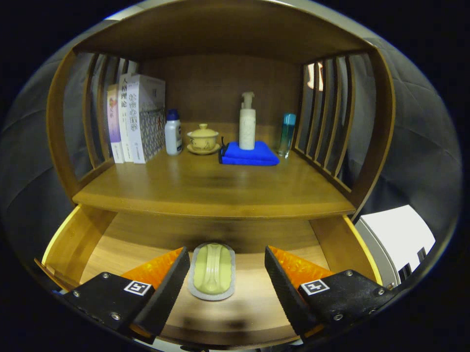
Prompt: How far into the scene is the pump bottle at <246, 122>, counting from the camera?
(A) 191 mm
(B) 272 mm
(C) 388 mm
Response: (C) 388 mm

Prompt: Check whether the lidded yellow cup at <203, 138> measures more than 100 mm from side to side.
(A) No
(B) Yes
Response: (A) No

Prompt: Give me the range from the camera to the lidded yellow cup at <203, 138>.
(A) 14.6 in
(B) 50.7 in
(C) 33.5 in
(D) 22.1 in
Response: (A) 14.6 in

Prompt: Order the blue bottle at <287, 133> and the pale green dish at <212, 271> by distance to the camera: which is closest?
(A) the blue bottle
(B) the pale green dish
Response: (B) the pale green dish

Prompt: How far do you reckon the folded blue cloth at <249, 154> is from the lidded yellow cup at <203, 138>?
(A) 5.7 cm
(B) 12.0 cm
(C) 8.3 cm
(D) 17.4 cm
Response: (B) 12.0 cm

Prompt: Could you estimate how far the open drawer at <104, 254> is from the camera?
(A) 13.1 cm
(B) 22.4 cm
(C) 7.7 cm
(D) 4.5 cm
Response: (B) 22.4 cm

